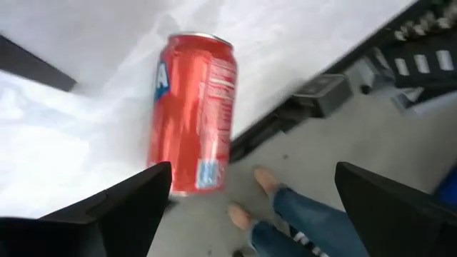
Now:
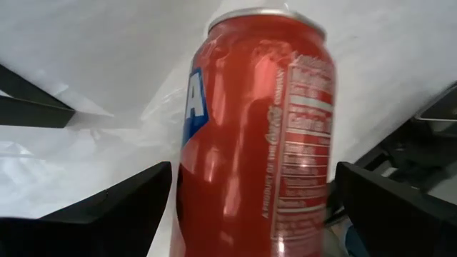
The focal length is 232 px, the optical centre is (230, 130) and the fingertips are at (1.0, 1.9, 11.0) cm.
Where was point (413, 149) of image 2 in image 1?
[290, 112]
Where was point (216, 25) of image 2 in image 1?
[174, 37]
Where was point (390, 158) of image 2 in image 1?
[279, 119]
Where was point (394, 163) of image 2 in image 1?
[280, 121]
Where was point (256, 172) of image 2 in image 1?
[193, 114]
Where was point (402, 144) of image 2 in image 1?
[286, 110]
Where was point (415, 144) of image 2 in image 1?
[294, 109]
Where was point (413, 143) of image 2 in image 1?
[290, 109]
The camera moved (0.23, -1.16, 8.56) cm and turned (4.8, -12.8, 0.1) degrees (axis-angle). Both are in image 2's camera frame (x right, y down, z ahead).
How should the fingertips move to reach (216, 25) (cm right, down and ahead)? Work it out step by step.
In image 1: (174, 37)
Lens distortion: small
Corrected for the turn = (174, 37) rotated by (-4.8, 12.8, -0.1) degrees = (228, 61)
Parallax in y = 61 − 25 = 36 px
Pixels from centre = 61 − 130 = -69 px
Depth = (focal length × move down − pixels from centre × move ahead) / parallax = (232 × (-1.16) − (-69) × 8.56) / 36 = (-269.12 − (-590.64)) / 36 = 321.52 / 36 = 8.9 cm
Right of the camera = (x − centre x) × depth / focal length = (216 − 230) × 8.9 / 232 = -0.5 cm
Down from the camera = (y − centre y) × depth / focal length = (25 − 130) × 8.9 / 232 = -4.0 cm
From the fingertips = (right, down, depth) − fingertips = (-0.5, -4.0, 8.9) − (1.0, 1.9, 11.0) = (-1.5, -5.9, -2.1) cm
Would closing now pinch that exact spot? no
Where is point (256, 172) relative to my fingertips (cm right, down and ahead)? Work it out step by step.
In image 1: (193, 114)
Lens distortion: small
Corrected for the turn = (193, 114) rotated by (-4.8, 12.8, -0.1) degrees = (245, 134)
Parallax in y = 134 − 172 = -38 px
Pixels from centre = 134 − 130 = 4 px
Depth = (focal length × move down − pixels from centre × move ahead) / parallax = (232 × (-1.16) − 4 × 8.56) / (-38) = (-269.12 − 34.24) / (-38) = -303.36 / (-38) = 8.0 cm
Right of the camera = (x − centre x) × depth / focal length = (256 − 230) × 8.0 / 232 = 0.9 cm
Down from the camera = (y − centre y) × depth / focal length = (172 − 130) × 8.0 / 232 = 1.4 cm
From the fingertips = (right, down, depth) − fingertips = (0.9, 1.4, 8.0) − (1.0, 1.9, 11.0) = (-0.1, -0.5, -3.0) cm
Would closing now pinch that exact spot? maybe
